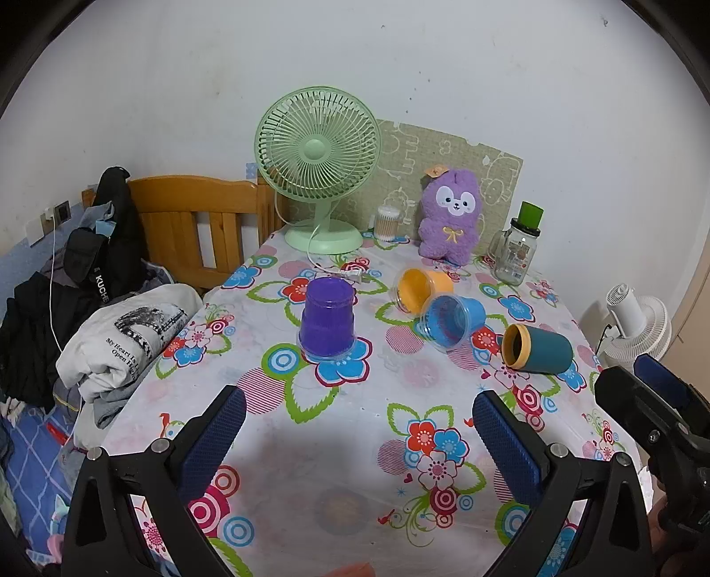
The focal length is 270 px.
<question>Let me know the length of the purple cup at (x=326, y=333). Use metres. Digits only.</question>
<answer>0.096</answer>
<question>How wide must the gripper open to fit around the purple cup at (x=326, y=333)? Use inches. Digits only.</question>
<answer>2.3</answer>
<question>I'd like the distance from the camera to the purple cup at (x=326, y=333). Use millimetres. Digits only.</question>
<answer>308</answer>
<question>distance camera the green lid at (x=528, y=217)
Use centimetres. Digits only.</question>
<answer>47.5</answer>
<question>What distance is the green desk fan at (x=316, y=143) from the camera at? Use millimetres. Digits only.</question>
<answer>379</answer>
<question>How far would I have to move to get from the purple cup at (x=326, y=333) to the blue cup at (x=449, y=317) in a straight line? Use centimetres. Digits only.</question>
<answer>19.3</answer>
